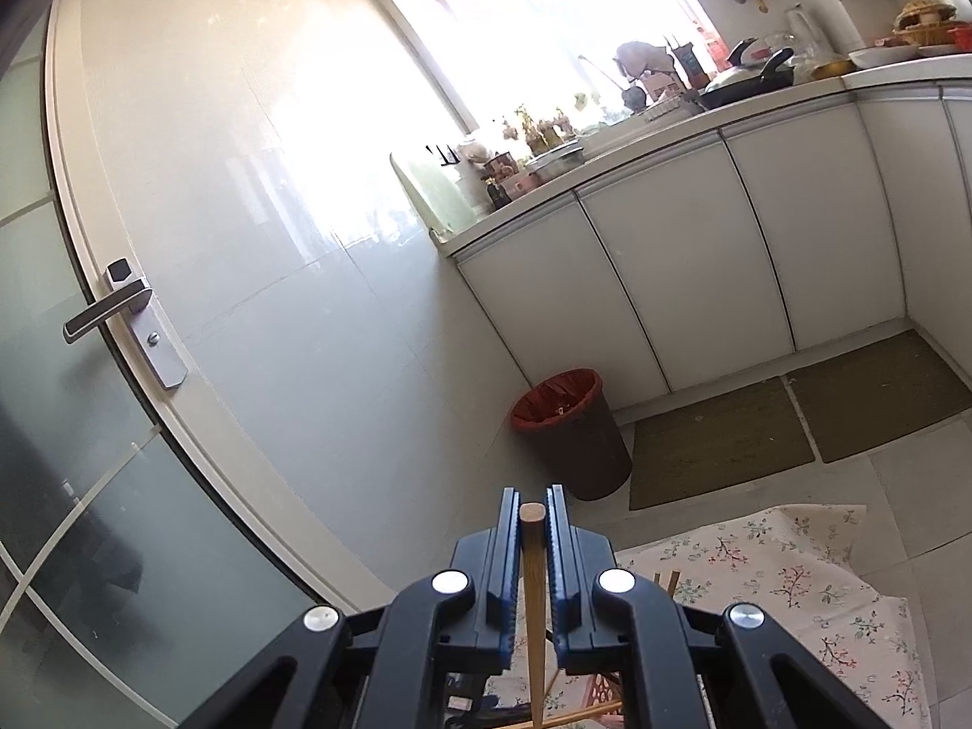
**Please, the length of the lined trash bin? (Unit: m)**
0.374

